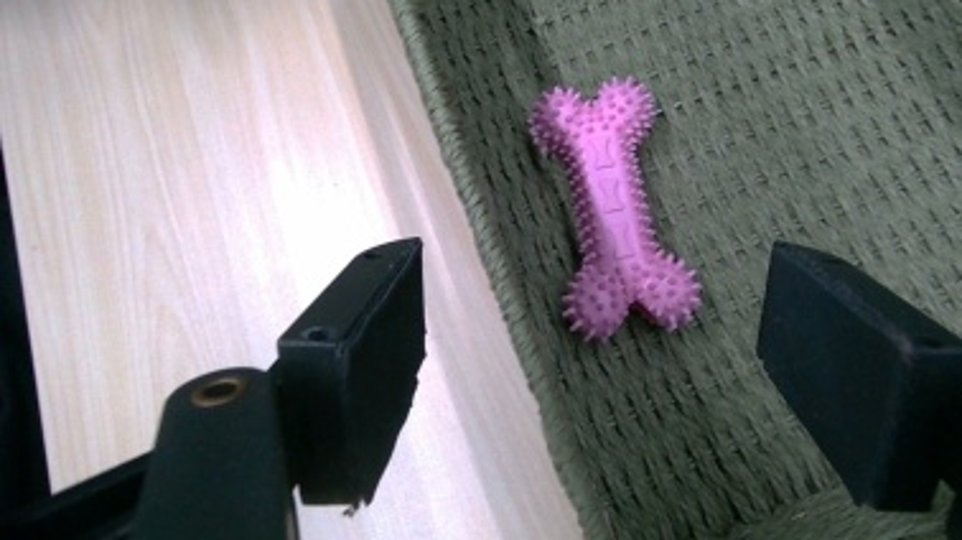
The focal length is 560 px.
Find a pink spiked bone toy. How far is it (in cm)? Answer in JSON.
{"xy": [589, 131], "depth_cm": 24.7}
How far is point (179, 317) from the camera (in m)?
0.28
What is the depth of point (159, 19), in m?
0.33
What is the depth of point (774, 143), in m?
0.27
